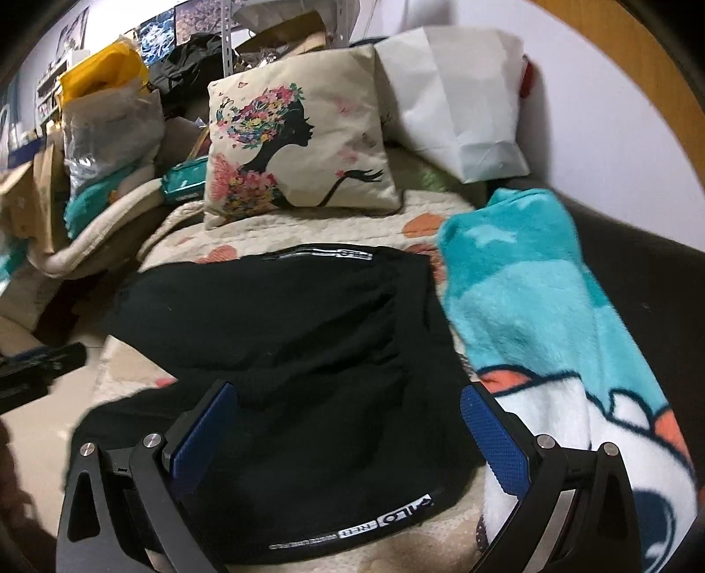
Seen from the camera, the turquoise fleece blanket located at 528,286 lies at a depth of 201 mm.
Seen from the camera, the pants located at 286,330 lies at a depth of 283 mm.
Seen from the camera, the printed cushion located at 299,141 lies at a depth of 394 mm.
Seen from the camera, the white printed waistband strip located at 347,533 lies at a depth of 152 mm.
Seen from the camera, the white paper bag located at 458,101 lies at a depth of 357 mm.
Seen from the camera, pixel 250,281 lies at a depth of 339 mm.
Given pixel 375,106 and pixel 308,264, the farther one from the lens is pixel 375,106.
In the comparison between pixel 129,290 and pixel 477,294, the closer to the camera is pixel 477,294.
